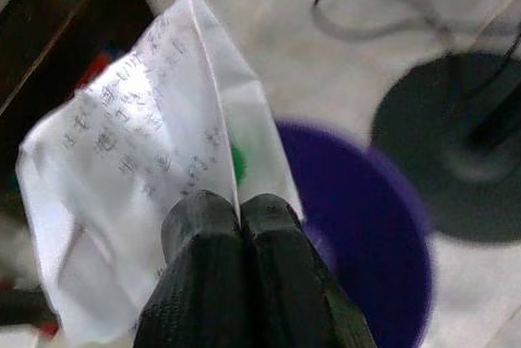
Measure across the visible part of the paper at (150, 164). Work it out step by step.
Real span ≈ 9.3 cm
Endpoints: (35, 244), (262, 88)
Span in pixels = √((262 - 35)² + (244 - 88)²) = 275 px
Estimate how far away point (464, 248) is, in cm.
64.5
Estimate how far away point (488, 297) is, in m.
0.625
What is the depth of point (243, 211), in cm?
9.9
